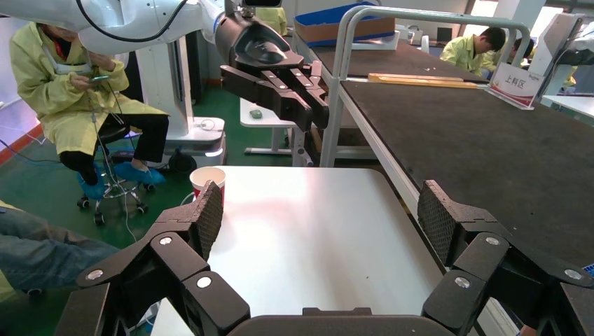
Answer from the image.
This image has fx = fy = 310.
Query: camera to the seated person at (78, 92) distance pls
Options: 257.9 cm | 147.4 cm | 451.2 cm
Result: 147.4 cm
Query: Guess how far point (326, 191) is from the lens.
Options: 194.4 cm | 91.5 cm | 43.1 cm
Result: 91.5 cm
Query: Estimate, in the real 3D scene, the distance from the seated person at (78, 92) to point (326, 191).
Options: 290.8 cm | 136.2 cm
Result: 136.2 cm
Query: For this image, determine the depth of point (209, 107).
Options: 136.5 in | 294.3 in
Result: 136.5 in
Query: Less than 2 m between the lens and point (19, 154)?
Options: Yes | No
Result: No
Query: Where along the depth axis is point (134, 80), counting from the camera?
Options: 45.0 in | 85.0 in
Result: 85.0 in
